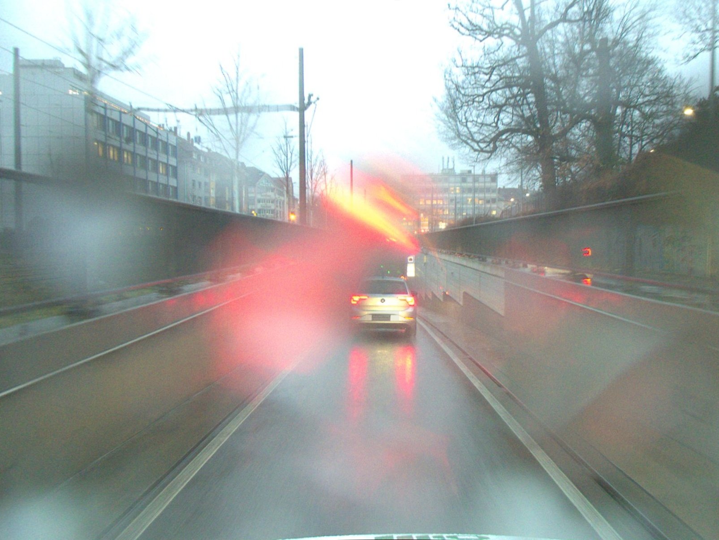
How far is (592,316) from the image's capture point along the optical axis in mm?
9179

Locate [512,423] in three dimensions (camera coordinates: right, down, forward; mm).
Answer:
(1559, 1486, 7341)

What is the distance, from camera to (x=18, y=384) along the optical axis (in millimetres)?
4404

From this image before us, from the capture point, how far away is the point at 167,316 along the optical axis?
7.35 metres

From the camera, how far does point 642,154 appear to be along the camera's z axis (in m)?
25.9

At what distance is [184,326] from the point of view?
26.3 feet

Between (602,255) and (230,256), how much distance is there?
5637 millimetres

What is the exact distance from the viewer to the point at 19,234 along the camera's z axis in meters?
4.90

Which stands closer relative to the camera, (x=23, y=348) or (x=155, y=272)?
(x=23, y=348)

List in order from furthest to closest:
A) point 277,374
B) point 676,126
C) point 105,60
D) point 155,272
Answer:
point 676,126 > point 277,374 > point 105,60 > point 155,272

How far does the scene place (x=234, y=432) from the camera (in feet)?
22.4

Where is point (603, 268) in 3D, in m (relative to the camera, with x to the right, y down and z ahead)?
(3.22, -0.02, 9.44)

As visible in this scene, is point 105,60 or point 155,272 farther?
point 105,60

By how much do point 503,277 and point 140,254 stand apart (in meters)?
10.6

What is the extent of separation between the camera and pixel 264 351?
44.4 ft

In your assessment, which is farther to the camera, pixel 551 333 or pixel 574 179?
pixel 574 179

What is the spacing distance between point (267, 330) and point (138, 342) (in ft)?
23.3

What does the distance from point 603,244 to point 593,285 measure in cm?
58

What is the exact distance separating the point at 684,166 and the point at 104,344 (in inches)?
824

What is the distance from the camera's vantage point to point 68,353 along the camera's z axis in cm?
508

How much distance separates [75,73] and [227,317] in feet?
11.8

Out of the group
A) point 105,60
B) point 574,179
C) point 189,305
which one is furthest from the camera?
point 574,179

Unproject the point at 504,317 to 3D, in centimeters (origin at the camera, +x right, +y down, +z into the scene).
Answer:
(321, 101, 1596)
